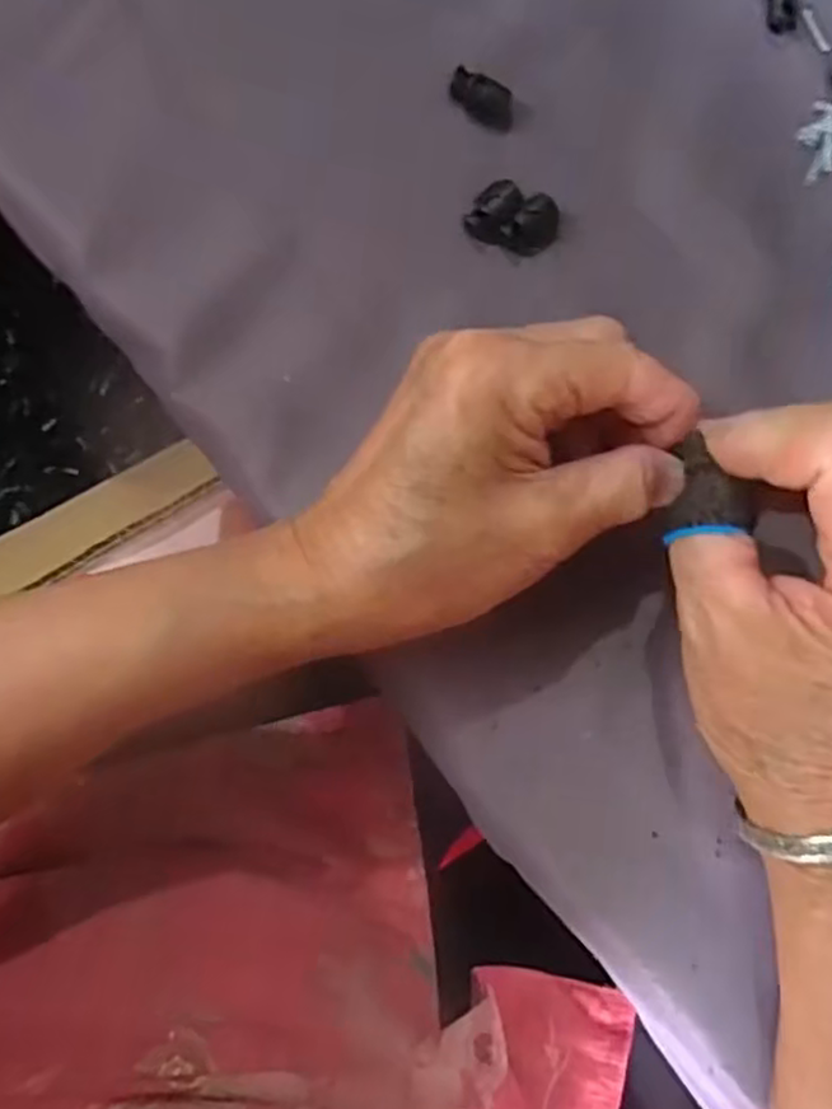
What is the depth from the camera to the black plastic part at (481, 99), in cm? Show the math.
Opposite edges: (450, 81), (514, 115)
Real size across the view ~ 2.5 cm
Size in the image = sqrt((514 - 450)**2 + (115 - 81)**2) = 72 px
Focal length ~ 830 px
Distance = focal length * real size / size in the image = 830 * 2.5 / 72 = 28.8 cm
